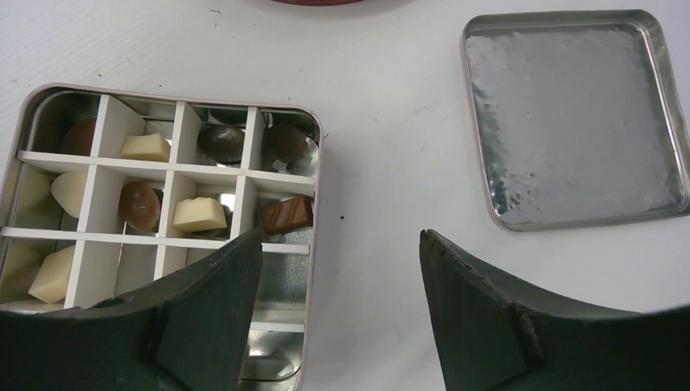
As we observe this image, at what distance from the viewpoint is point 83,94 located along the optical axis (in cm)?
22.0

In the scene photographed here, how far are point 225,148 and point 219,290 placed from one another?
0.164 meters

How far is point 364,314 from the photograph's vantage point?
26.0cm

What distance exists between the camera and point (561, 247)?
0.281 meters

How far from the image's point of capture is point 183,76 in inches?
10.92

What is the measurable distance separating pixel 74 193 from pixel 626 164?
0.426 metres

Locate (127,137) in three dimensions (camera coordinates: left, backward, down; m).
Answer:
(0.148, -0.239, -0.041)

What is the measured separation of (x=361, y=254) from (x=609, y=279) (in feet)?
0.660

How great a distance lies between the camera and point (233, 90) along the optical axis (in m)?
0.279

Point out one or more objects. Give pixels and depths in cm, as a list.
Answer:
- box (316, 196): 21.4 cm

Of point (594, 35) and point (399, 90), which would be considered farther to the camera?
point (594, 35)

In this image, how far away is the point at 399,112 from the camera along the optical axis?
28.8 cm

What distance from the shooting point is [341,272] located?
26.4cm

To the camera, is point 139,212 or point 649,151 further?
point 649,151

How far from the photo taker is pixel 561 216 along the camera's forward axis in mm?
284

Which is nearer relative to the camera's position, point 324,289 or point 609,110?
point 324,289

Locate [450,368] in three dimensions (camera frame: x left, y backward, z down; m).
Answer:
(-0.033, -0.108, 0.053)

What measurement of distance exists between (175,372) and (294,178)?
155 millimetres
